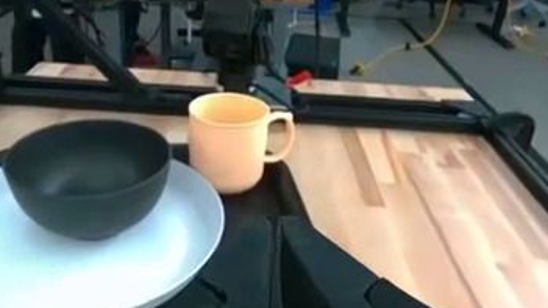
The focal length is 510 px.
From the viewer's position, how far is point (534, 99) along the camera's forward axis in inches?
127.09

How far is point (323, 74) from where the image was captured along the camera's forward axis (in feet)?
6.700

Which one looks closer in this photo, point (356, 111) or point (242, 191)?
point (242, 191)

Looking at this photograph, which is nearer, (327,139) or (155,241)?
(155,241)

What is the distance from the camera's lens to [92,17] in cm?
174.9

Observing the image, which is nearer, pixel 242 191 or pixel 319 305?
pixel 319 305

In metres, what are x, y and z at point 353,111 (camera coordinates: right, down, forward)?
(0.115, -0.062, 0.759)

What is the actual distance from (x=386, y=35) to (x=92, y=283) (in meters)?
4.078

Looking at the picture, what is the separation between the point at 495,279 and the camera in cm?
48.4

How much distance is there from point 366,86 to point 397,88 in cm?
5.9

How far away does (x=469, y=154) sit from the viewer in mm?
704

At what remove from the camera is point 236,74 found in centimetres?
70.8

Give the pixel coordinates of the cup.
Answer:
(231, 144)

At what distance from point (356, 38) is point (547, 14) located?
1848mm

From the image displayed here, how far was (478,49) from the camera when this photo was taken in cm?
408.2

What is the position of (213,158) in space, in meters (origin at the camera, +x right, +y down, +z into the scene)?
(-0.065, 0.005, 0.529)

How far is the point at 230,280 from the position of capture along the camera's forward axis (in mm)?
74

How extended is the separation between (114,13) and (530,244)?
159.1cm
